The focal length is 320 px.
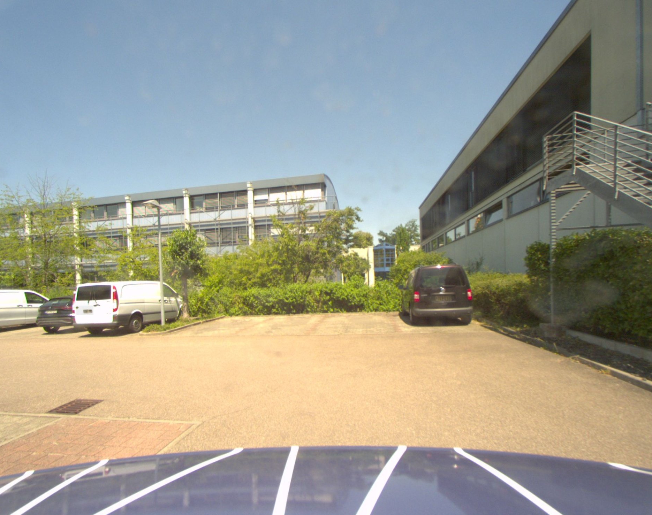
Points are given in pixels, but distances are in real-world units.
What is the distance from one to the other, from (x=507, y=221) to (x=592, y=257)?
33.2 ft

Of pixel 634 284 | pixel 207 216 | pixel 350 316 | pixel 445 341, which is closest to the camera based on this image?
pixel 634 284

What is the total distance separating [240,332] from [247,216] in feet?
59.2

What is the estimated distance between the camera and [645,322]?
4.83 m

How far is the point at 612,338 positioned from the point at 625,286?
945mm

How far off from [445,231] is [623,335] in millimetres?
22058

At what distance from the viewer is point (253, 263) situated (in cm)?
1573

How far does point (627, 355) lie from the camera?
567cm

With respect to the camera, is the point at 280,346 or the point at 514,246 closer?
the point at 280,346

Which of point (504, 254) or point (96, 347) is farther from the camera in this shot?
point (504, 254)

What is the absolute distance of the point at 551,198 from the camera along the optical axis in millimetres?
7322

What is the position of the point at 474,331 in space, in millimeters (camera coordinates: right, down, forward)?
(4193, 2163, 9470)

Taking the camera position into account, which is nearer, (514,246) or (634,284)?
(634,284)

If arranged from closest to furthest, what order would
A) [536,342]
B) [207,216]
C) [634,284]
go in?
[634,284] < [536,342] < [207,216]

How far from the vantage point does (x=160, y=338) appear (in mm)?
9800

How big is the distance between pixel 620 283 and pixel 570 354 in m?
1.72

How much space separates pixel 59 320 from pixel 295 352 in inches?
391

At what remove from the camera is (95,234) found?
94.7ft

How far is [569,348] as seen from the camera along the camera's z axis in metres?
6.41

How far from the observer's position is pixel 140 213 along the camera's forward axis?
93.4 ft

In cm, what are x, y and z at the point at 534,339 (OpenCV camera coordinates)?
(460, 187, 746)

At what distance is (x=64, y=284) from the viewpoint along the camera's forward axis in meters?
20.1

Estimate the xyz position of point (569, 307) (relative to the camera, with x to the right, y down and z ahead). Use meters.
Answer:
(4.58, 1.00, 6.50)
